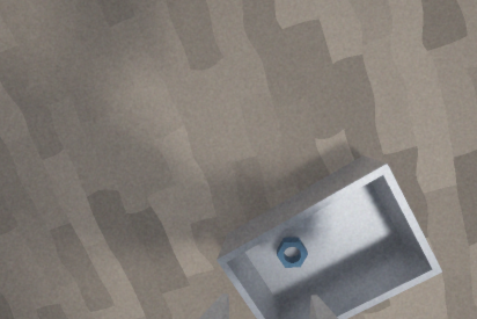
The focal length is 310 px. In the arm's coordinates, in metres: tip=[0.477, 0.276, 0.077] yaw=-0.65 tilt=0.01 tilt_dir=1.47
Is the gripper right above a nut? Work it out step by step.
Nut: pixel (293, 260)
Where the gripper would land: (270, 249)
Gap right in the image ~ 0.014 m
Gap up in the image ~ -0.005 m
Image right, in the arm's axes = (cos(yaw), sin(yaw)) = (cos(-0.65), sin(-0.65)) = (0.796, -0.605)
Image up, in the arm's axes = (-sin(yaw), cos(yaw)) = (0.605, 0.796)
Move = gap right * image right + gap up * image up = 0.014 * (0.796, -0.605) + (-0.005) * (0.605, 0.796) = (0.008, -0.012) m
Target = tip + move = (0.477, 0.276) + (0.008, -0.012) = (0.485, 0.264) m
Distance to move = sqrt(0.008**2 + (-0.012)**2) = 0.014 m
Lined up (within 0.02 m)? 0.014 < 0.02, so yes
